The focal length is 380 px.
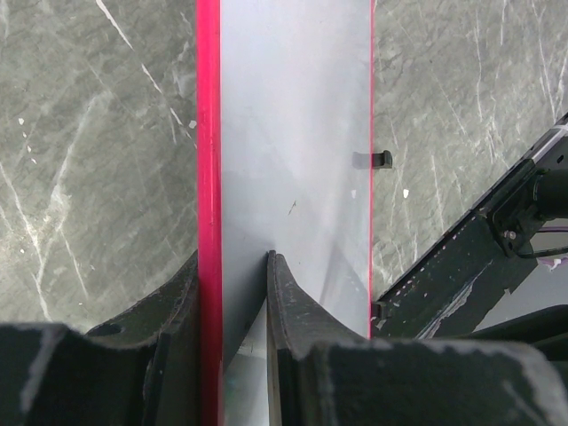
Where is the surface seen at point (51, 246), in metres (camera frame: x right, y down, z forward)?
(-0.175, 0.025, 0.275)

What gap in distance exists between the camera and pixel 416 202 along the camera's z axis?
17.33 inches

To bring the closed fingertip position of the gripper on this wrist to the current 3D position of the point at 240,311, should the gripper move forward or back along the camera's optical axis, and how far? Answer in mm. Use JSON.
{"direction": "back", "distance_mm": 20}

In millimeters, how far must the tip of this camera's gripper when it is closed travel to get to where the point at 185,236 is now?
186

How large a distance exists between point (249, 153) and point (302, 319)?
0.067m

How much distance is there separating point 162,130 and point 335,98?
0.516 ft

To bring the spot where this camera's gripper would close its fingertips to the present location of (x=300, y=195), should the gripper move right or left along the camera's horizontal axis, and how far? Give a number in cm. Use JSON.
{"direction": "right", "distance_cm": 2.4}

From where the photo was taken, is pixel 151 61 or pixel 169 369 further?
pixel 151 61

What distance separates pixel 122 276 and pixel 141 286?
1.8 centimetres

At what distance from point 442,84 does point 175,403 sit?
0.466 meters

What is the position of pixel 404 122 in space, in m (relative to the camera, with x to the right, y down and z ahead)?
(0.131, -0.100, 0.429)

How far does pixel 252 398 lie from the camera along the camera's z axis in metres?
0.137

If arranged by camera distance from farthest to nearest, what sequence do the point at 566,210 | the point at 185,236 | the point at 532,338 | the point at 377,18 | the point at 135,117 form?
the point at 566,210 → the point at 377,18 → the point at 185,236 → the point at 135,117 → the point at 532,338

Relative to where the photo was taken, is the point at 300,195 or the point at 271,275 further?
the point at 300,195

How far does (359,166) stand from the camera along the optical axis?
27.5cm

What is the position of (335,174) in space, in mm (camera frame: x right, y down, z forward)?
(29, -22, 224)

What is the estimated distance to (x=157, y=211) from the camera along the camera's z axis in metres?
0.310

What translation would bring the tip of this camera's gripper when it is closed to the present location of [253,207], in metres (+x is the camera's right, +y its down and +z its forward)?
(0.006, -0.020, -0.012)

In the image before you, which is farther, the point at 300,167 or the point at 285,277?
the point at 300,167

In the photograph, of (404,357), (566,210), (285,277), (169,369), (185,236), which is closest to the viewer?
(404,357)

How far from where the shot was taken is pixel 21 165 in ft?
0.868

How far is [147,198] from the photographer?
0.306 meters

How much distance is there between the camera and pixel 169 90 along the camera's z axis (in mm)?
312

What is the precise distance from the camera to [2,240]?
0.260m

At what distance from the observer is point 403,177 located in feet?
1.412

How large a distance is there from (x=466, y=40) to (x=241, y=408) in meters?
0.493

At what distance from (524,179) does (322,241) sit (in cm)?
42.4
